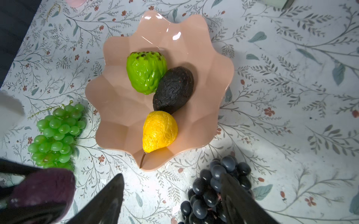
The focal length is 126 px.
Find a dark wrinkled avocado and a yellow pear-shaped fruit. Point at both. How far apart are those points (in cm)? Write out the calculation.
Dark wrinkled avocado: pixel (174, 90), depth ≈ 20.0 cm
Yellow pear-shaped fruit: pixel (159, 131), depth ≈ 18.1 cm
Difference in the image plane ≈ 6.2 cm
Depth difference = 20.0 - 18.1 = 1.9 cm
Distance = √(difference in the image plane² + depth difference²) = √(6.2² + 1.9²) = 6.5 cm
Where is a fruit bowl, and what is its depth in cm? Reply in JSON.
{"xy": [116, 109], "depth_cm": 24.8}
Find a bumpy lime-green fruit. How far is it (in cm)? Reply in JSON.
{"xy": [146, 73], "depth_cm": 20.6}
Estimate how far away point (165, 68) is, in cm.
22.1
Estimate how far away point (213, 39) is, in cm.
26.0
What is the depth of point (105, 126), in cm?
22.8
